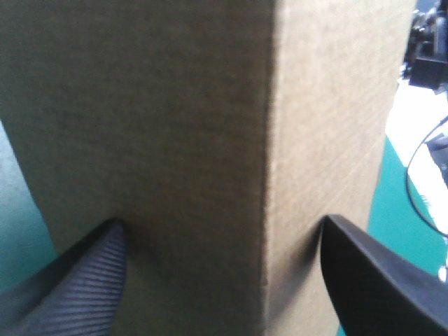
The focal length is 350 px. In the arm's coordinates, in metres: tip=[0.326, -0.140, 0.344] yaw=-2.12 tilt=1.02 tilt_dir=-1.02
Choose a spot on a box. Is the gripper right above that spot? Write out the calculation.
Box: pixel (211, 105)
Where the gripper would land: (225, 241)
Error right in the picture ≈ -0.035 m
Error up in the picture ≈ 0.017 m
Picture right, in the arm's axes = (cos(yaw), sin(yaw)) = (cos(-2.12), sin(-2.12)) = (-0.522, -0.853)
Picture up, in the arm's axes = (-sin(yaw), cos(yaw)) = (0.853, -0.522)
Move = error right × picture right + error up × picture up = -0.035 × (-0.522, -0.853) + 0.017 × (0.853, -0.522) = (0.033, 0.021) m
New position = tip + move = (0.326, -0.140) + (0.033, 0.021) = (0.359, -0.119) m
Distance to move = √(0.033² + 0.021²) = 0.039 m
Lined up (within 0.02 m)? 0.039 ≥ 0.02, so no
